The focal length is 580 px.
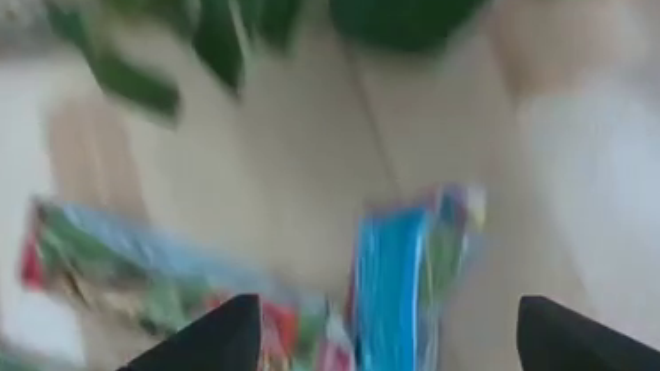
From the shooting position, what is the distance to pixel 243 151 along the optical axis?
0.705 feet

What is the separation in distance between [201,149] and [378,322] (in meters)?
0.10

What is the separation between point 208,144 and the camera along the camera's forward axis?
0.22 meters

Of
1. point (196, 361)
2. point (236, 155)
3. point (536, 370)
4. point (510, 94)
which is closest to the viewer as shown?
point (196, 361)

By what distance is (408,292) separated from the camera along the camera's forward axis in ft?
0.52

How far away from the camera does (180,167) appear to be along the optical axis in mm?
222

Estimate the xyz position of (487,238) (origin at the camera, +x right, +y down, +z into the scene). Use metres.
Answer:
(0.050, 0.017, 0.182)

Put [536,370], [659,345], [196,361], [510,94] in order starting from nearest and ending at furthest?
1. [196,361]
2. [536,370]
3. [659,345]
4. [510,94]

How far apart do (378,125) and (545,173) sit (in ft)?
0.19

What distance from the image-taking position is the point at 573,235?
175mm

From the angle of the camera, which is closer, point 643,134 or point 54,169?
point 643,134

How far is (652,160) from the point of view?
174mm

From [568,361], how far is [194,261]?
0.480 ft

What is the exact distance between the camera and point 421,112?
198 mm

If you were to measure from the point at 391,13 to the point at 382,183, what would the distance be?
96mm

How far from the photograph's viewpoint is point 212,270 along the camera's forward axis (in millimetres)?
201

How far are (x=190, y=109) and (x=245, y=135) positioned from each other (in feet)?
0.09

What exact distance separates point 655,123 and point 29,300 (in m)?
0.24

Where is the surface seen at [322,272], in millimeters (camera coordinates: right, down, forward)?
(-3, 30, 196)

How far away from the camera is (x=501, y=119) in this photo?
190 mm

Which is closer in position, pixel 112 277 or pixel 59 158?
pixel 112 277

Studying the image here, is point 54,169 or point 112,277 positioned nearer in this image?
point 112,277

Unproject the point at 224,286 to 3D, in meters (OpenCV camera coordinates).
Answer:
(-0.035, 0.033, 0.189)
